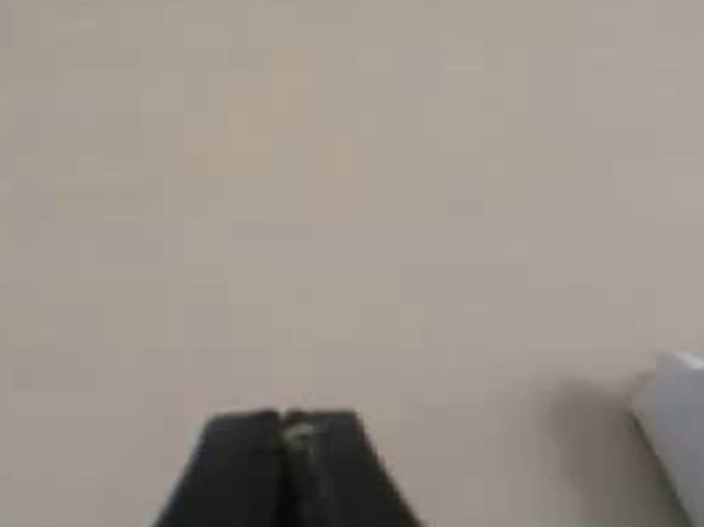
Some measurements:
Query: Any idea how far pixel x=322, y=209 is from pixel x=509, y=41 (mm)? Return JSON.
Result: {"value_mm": 116}
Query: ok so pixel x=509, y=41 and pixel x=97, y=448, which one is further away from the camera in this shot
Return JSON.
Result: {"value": "pixel x=509, y=41"}
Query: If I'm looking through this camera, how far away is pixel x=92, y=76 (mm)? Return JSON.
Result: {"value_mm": 451}
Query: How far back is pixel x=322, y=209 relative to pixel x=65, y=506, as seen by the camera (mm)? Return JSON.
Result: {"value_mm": 71}
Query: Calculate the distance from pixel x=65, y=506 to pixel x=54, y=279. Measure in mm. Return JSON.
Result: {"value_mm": 72}
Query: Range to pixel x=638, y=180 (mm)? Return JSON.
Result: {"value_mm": 499}
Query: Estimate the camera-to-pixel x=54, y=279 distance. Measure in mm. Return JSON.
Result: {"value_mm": 412}
